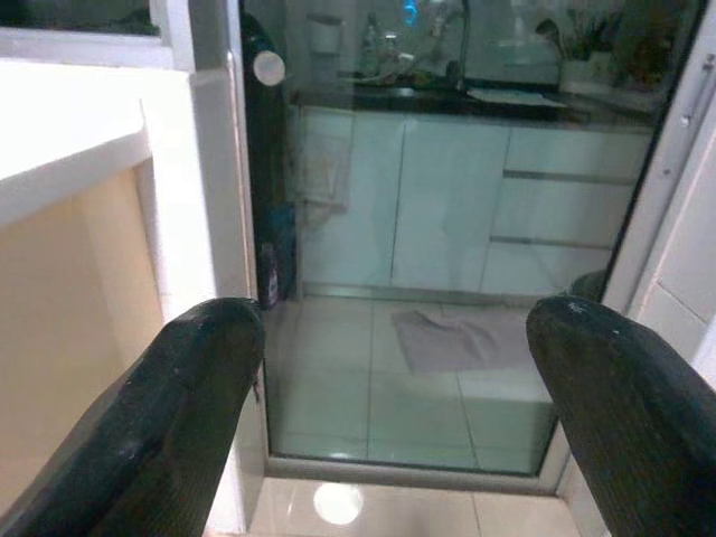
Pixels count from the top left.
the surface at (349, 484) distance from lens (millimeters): 984
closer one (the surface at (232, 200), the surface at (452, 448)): surface at (232, 200)
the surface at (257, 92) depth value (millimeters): 676
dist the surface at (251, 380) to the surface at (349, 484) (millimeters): 993
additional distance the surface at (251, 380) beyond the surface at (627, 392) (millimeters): 26
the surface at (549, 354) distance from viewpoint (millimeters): 93
